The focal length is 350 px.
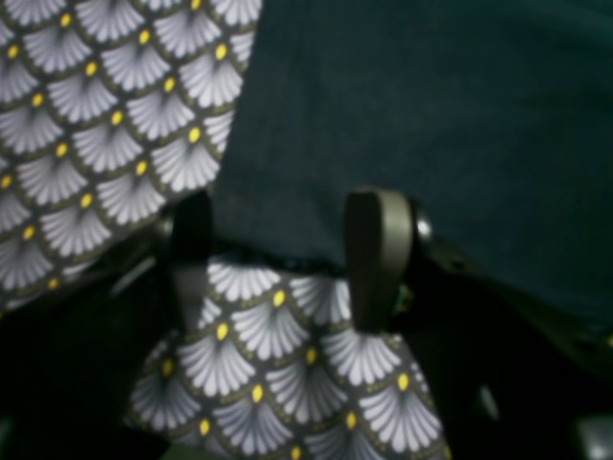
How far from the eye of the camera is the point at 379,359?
144 mm

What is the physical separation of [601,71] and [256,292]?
178mm

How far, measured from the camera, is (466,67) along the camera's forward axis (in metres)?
0.158

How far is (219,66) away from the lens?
156 millimetres

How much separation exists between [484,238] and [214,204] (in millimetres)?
115

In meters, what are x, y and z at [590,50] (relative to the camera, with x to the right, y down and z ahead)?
(0.124, -0.079, 0.160)

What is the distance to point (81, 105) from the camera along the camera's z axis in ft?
0.504

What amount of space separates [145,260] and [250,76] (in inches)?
4.28

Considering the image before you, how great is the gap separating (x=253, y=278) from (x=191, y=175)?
53 mm

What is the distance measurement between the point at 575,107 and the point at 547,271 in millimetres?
73

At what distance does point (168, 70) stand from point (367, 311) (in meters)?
0.139

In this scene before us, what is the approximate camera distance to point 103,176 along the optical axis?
5.94 inches

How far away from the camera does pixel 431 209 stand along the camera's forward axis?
0.495ft

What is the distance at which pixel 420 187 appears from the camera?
0.498 feet

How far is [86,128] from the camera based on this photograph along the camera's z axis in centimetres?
15.3

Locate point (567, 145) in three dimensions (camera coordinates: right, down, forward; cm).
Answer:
(11.1, -3.6, 15.6)

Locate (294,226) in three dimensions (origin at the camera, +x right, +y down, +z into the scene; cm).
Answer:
(-0.6, -0.1, 14.7)

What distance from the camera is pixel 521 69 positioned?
6.25 inches
